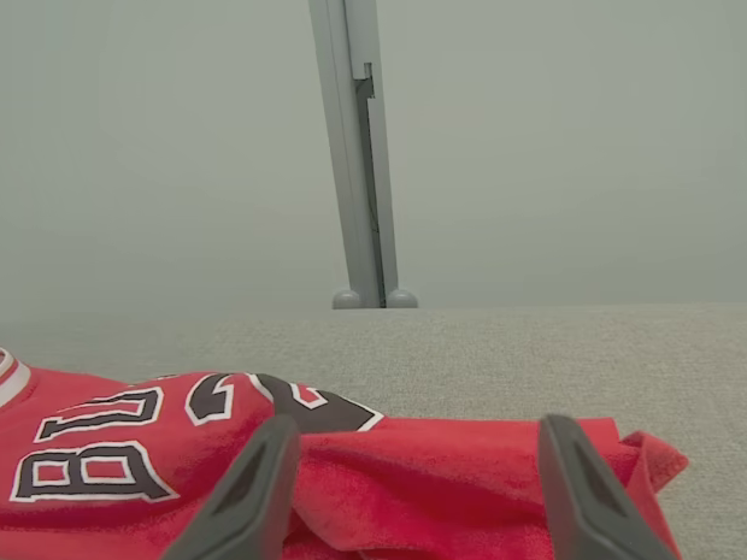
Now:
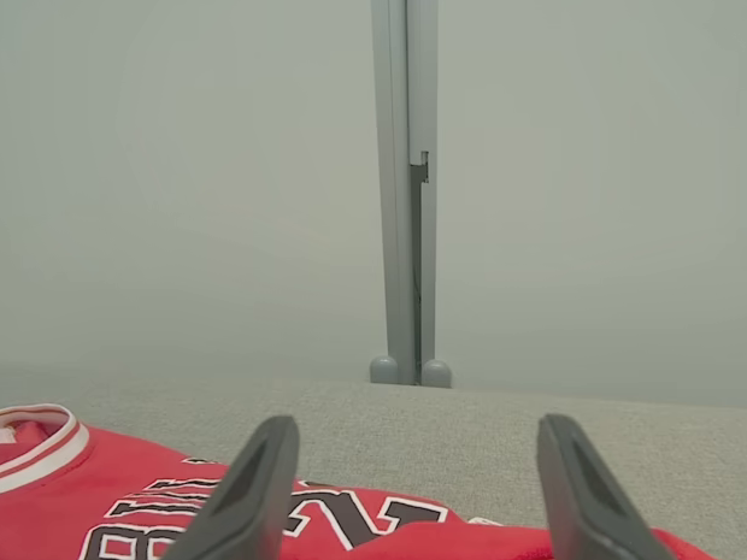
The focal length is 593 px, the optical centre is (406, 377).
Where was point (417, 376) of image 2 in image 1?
[381, 302]
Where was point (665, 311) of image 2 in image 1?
[629, 220]
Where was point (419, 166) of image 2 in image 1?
[363, 81]
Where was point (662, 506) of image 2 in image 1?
[638, 395]
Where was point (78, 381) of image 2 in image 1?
[22, 334]
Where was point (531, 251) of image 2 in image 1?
[489, 167]
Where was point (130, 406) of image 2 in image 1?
[76, 350]
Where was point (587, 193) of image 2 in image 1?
[542, 100]
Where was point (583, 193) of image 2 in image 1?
[538, 100]
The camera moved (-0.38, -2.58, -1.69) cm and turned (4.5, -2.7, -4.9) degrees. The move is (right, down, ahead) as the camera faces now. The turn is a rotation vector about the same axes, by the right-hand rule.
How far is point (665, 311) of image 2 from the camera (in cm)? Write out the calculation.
Same point in image 1: (629, 220)
Lens distortion: small
Without the rotation = (629, 220) rotated by (-4.5, 2.7, 4.9) degrees = (668, 287)
Disparity in y = 287 - 311 = -24 px
Pixels from centre = 287 - 377 = -90 px
Depth = (focal length * move down - pixels from centre * move ahead) / disparity = (593 * (-2.58) - (-90) * (-1.69)) / (-24) = (-1529.94 - 152.1) / (-24) = -1682.04 / (-24) = 70.1 cm
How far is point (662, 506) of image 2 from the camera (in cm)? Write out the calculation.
Same point in image 1: (638, 395)
Lens distortion: small
Without the rotation = (638, 395) rotated by (-4.5, 2.7, 4.9) degrees = (668, 464)
Disparity in y = 464 - 506 = -42 px
Pixels from centre = 464 - 377 = 87 px
Depth = (focal length * move down - pixels from centre * move ahead) / disparity = (593 * (-2.58) - 87 * (-1.69)) / (-42) = (-1529.94 - (-147.03)) / (-42) = -1382.91 / (-42) = 32.9 cm
